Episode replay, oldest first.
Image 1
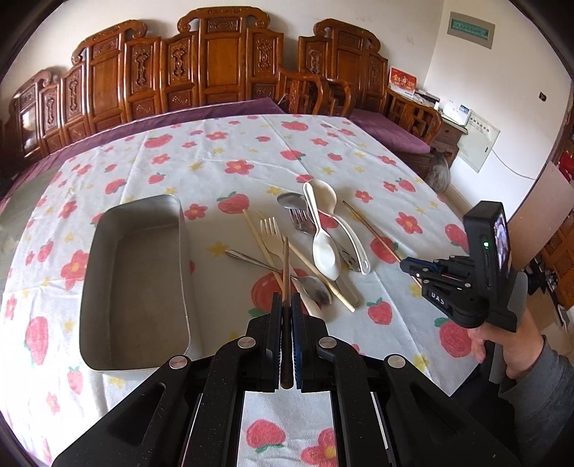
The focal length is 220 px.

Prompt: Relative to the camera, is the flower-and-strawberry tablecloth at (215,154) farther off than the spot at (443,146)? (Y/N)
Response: N.

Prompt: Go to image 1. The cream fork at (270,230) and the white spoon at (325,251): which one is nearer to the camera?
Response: The white spoon.

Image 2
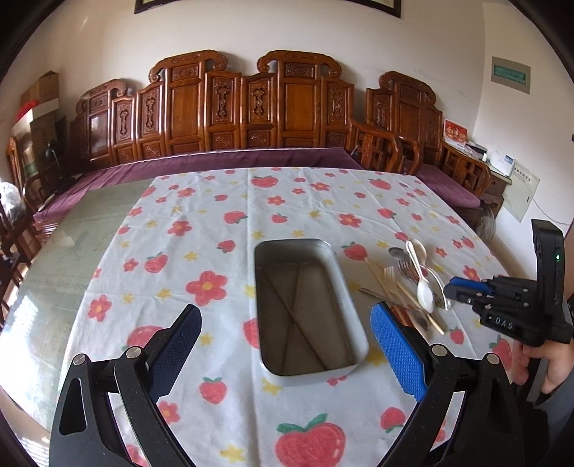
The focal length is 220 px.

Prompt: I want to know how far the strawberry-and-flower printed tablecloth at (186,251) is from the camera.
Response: 396 millimetres.

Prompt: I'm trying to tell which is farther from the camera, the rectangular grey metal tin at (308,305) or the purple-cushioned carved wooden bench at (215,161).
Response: The purple-cushioned carved wooden bench.

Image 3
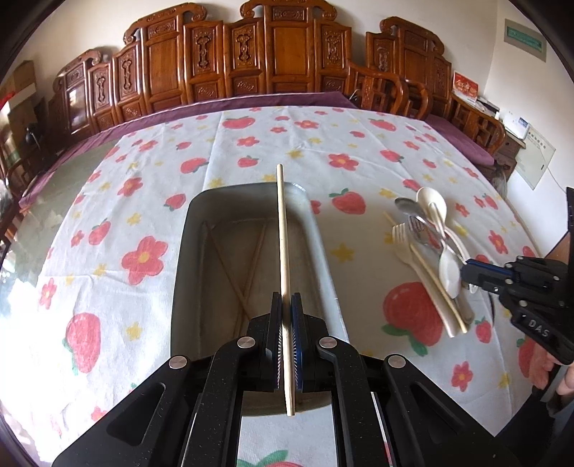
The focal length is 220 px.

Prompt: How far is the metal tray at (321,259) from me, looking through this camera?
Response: 184 millimetres.

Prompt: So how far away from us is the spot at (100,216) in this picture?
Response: 276 millimetres.

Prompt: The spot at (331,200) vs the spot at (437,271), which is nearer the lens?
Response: The spot at (437,271).

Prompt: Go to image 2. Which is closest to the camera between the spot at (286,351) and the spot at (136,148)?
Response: The spot at (286,351).

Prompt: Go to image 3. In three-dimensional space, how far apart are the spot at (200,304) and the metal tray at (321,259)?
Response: 125 millimetres.

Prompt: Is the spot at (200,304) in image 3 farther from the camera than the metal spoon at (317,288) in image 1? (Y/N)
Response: N.

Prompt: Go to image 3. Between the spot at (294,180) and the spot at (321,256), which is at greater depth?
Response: The spot at (294,180).

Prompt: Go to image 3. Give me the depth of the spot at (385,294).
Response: 213 millimetres.

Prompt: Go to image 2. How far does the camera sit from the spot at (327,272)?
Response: 367 millimetres.

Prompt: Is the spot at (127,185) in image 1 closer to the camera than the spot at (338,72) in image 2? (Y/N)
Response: Y.

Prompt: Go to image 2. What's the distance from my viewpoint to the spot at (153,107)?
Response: 1012 millimetres.

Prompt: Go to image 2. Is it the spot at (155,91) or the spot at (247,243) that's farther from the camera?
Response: The spot at (155,91).

